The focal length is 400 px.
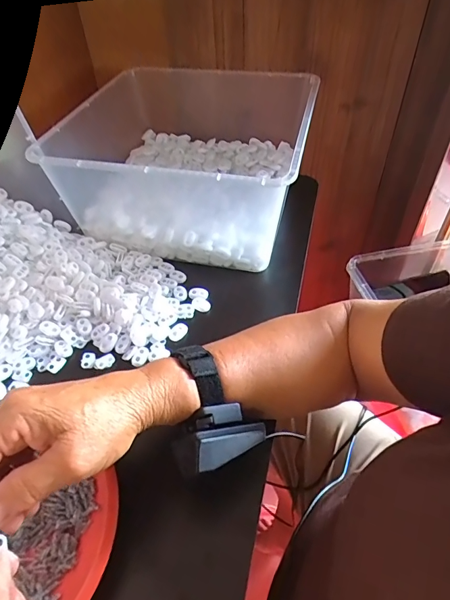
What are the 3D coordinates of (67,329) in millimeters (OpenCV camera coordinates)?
(-171, 32, 433)

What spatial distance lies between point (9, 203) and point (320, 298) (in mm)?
749

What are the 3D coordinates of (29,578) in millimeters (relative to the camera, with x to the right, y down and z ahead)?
(-139, 198, 284)

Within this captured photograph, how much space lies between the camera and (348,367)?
0.34m

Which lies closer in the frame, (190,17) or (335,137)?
(190,17)

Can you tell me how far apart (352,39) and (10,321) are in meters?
0.60

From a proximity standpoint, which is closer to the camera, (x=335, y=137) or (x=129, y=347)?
(x=129, y=347)

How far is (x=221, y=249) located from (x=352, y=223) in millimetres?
557

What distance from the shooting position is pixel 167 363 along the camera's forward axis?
304 millimetres

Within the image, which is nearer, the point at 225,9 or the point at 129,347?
the point at 129,347

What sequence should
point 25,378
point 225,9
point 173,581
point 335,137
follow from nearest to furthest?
1. point 173,581
2. point 25,378
3. point 225,9
4. point 335,137

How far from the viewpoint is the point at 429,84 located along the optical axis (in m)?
0.61

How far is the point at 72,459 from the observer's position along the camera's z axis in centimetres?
23.4

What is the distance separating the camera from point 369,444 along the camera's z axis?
1.724 feet

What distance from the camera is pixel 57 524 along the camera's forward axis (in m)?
0.31

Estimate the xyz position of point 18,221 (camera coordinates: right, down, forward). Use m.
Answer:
(-0.256, -0.097, 0.494)

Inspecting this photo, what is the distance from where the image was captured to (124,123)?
1.991ft

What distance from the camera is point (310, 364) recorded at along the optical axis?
336 mm

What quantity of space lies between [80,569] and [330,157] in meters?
0.77

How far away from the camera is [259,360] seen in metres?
0.32

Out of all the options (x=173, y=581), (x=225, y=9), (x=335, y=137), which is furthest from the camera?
(x=335, y=137)

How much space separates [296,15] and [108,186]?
35.2 cm

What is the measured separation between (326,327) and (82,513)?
248 mm
